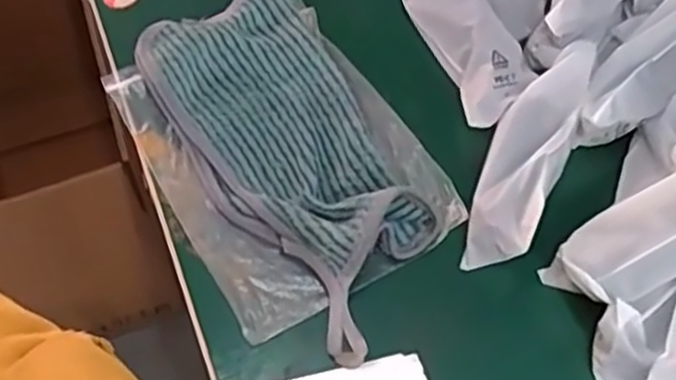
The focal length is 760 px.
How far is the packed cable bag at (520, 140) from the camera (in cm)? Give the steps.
Edges: (568, 44), (491, 264)
Actual size: about 13.6 cm
Size in pixels = sqrt((568 - 491)^2 + (264 - 44)^2) = 233 px
Distance from the camera = focal length * actual size / size in pixels = 760 * 13.6 / 233 = 44.4 cm
